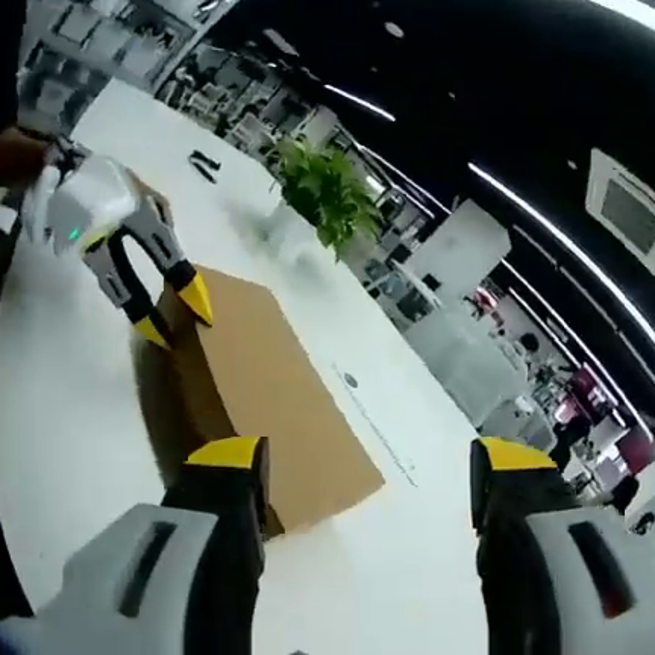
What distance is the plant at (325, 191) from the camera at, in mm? 805mm.
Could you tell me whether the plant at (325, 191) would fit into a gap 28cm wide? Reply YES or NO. YES.
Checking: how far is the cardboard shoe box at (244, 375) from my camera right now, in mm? 285mm.
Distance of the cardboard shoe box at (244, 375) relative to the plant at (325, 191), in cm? 62.9cm.
